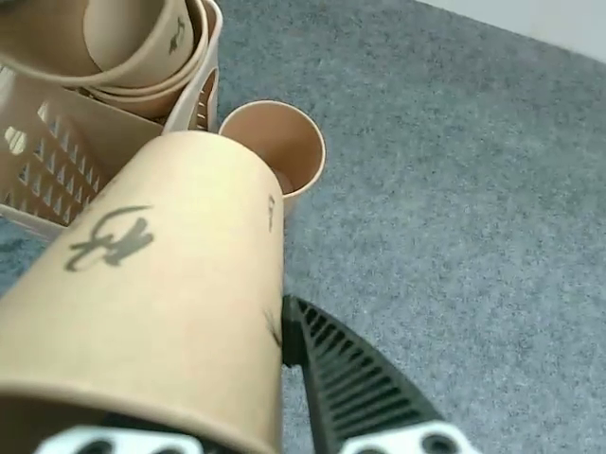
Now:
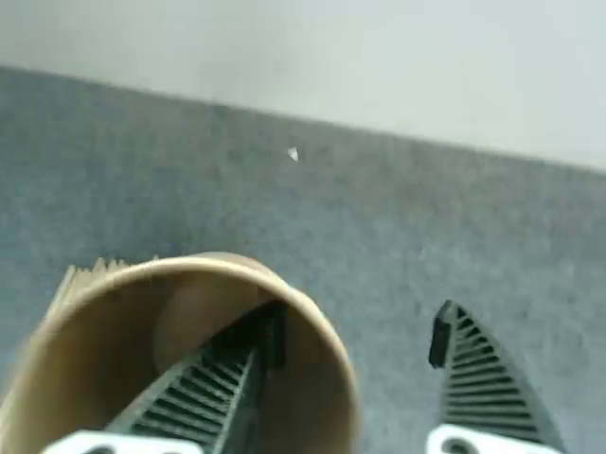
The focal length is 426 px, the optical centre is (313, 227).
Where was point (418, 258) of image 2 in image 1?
[317, 68]
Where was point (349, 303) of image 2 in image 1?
[253, 98]
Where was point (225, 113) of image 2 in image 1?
out of view
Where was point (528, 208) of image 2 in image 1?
[414, 39]
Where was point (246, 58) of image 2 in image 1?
out of view
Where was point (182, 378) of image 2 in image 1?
on the gripper
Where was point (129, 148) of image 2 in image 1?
out of view
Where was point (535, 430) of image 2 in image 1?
on the gripper
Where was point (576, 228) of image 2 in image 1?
[450, 59]
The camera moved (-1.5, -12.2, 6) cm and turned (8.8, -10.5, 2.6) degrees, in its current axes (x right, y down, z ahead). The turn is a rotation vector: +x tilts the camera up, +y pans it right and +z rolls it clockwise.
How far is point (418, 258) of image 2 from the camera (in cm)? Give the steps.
Match in image 1: (317, 68)
Lens distortion: small
Without the rotation = (317, 68) rotated by (-8.8, 10.5, -2.6) degrees = (389, 135)
Disparity in y = 135 − 258 = -123 px
Pixels from centre = 135 − 227 = -92 px
Depth = (focal length × move down − pixels from centre × move ahead) / disparity = (426 × (-12.2) − (-92) × 6) / (-123) = (-5197.2 − (-552)) / (-123) = -4645.2 / (-123) = 37.8 cm
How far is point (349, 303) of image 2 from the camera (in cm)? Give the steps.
Match in image 1: (253, 98)
Lens distortion: small
Without the rotation = (253, 98) rotated by (-8.8, 10.5, -2.6) degrees = (328, 169)
Disparity in y = 169 − 303 = -134 px
Pixels from centre = 169 − 227 = -58 px
Depth = (focal length × move down − pixels from centre × move ahead) / disparity = (426 × (-12.2) − (-58) × 6) / (-134) = (-5197.2 − (-348)) / (-134) = -4849.2 / (-134) = 36.2 cm
